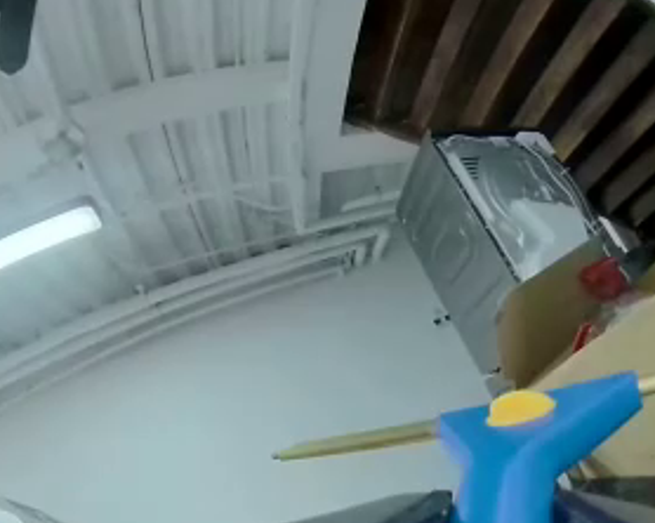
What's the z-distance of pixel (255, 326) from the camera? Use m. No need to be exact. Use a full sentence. Measured from the camera, pixel (255, 326) is 2.8 metres away.
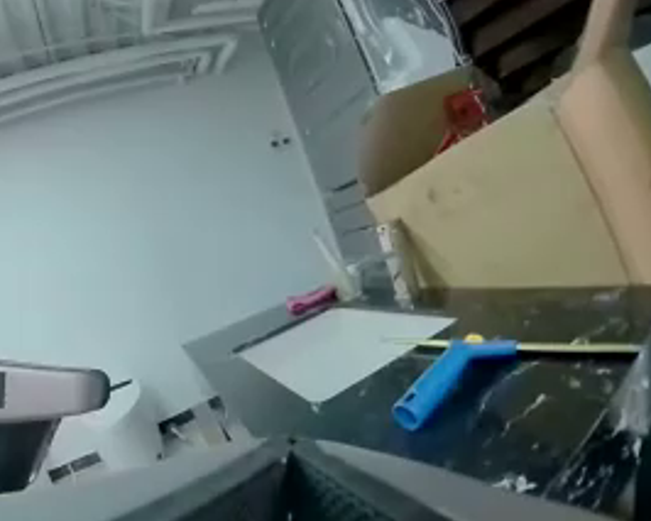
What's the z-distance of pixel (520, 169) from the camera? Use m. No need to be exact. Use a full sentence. Measured from the camera, pixel (520, 169) is 0.5 metres away.
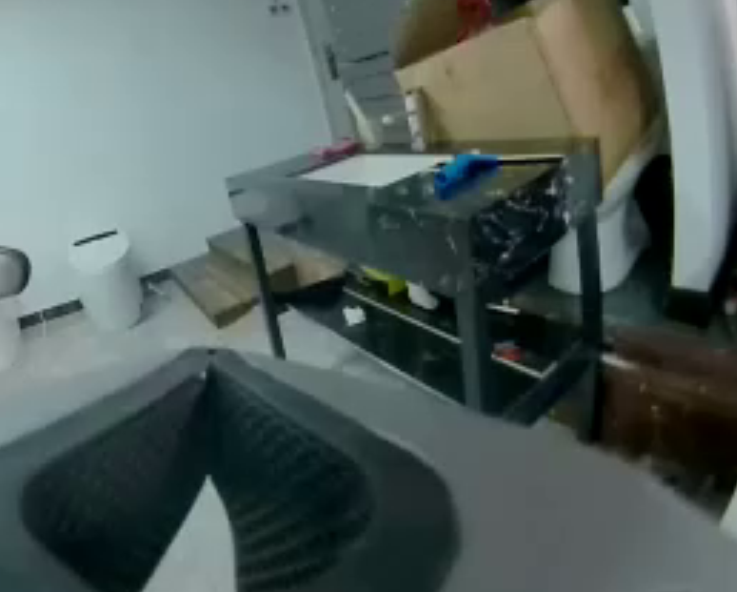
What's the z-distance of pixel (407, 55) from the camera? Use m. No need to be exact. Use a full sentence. Measured from the camera, pixel (407, 55) is 1.3 metres away.
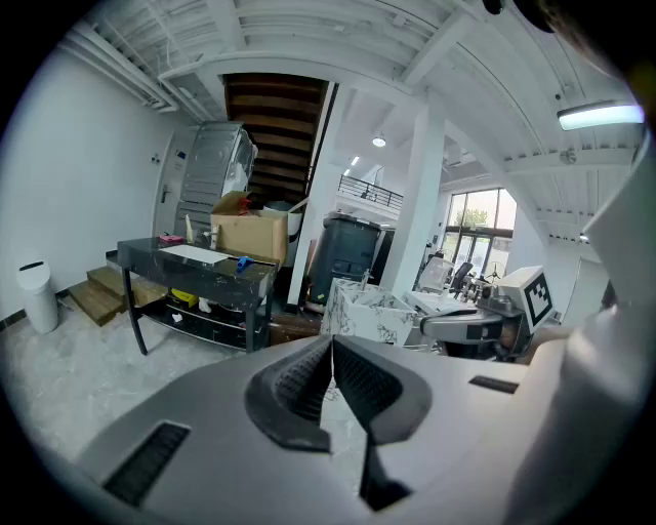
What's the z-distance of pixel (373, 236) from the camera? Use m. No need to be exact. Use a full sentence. Measured from the camera, pixel (373, 236) is 1.5 metres away.
